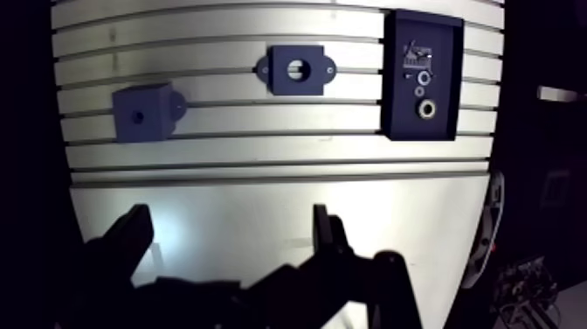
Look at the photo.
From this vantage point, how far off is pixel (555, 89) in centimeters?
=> 149.9
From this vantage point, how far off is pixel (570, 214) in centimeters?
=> 188.6
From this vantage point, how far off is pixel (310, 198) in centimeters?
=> 55.6
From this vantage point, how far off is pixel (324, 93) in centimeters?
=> 50.6
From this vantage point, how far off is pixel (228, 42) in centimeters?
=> 46.7
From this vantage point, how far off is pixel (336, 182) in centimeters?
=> 55.1
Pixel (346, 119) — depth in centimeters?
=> 52.5
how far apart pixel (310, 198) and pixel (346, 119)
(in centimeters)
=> 14.2
